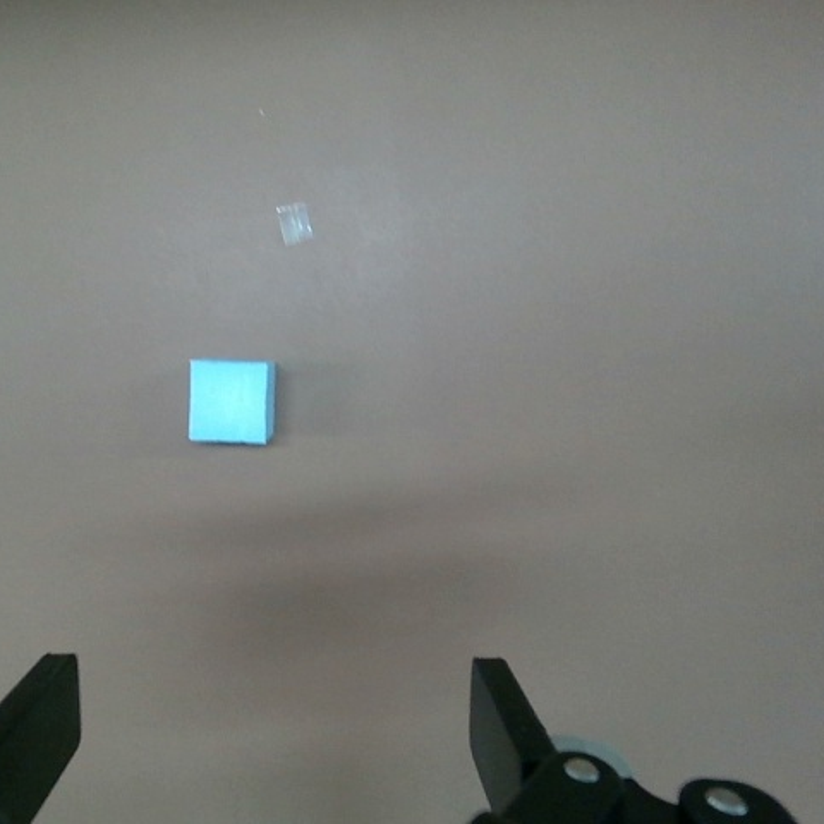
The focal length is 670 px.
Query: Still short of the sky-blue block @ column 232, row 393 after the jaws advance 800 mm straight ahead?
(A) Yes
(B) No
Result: (B)
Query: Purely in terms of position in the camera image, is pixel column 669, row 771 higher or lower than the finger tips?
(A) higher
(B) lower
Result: (B)
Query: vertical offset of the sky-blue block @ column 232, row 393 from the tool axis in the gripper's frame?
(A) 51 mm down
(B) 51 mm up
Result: (B)
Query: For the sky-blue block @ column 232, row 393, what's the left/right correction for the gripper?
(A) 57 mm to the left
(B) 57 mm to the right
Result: (A)
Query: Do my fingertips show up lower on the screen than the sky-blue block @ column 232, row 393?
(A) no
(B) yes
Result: (B)
